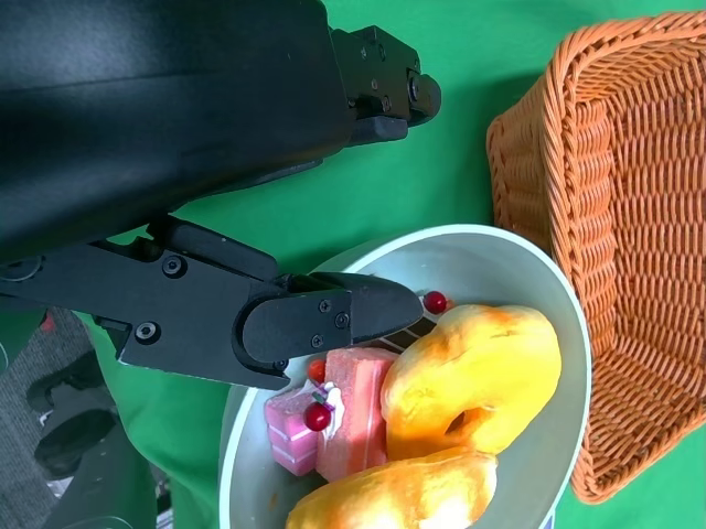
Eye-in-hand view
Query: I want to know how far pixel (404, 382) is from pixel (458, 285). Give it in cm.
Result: 8.4
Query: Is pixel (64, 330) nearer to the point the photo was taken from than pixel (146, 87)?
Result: Nope.
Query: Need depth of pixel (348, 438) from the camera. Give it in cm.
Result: 20.1
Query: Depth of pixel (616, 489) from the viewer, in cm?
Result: 28.8
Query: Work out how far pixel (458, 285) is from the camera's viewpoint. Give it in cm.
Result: 26.0
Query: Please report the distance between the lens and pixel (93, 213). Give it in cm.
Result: 6.7
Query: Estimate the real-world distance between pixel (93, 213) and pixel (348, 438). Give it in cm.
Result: 16.5
